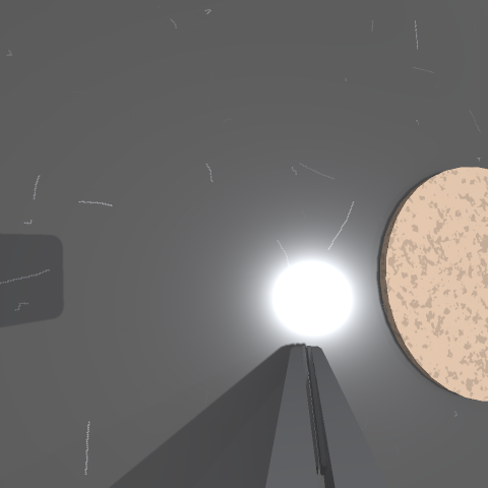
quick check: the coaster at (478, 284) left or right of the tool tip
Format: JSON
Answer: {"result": "right"}
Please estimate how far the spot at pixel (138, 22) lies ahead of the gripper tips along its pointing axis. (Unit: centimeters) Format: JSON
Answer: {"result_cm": 6.4}
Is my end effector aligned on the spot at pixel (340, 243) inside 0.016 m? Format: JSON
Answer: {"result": false}
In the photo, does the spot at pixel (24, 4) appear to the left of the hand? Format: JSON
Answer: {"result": true}
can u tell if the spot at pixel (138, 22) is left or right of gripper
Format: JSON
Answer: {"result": "left"}
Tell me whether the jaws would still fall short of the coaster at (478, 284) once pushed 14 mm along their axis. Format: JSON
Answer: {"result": true}
